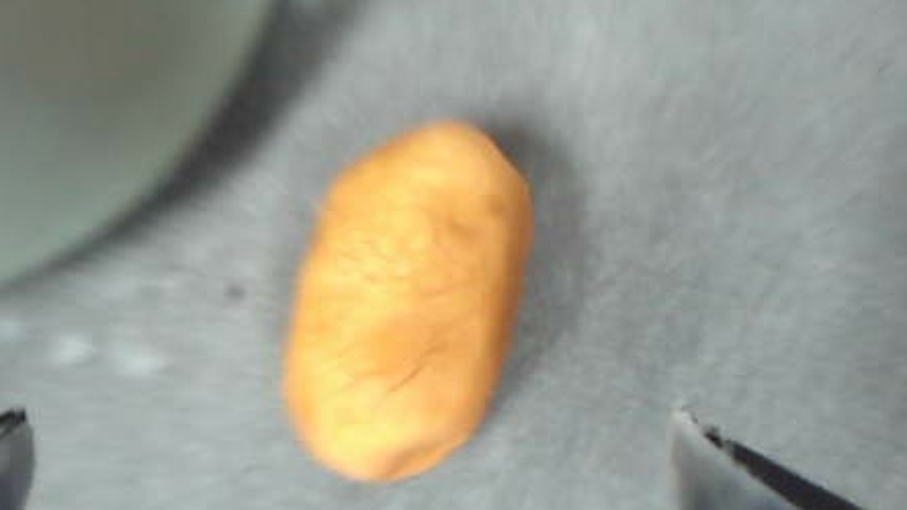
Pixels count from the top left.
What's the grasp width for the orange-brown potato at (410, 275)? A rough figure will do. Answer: Approximately 52 mm.
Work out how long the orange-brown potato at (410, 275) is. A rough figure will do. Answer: Approximately 90 mm.
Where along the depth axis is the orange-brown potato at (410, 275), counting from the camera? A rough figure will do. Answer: Approximately 213 mm.
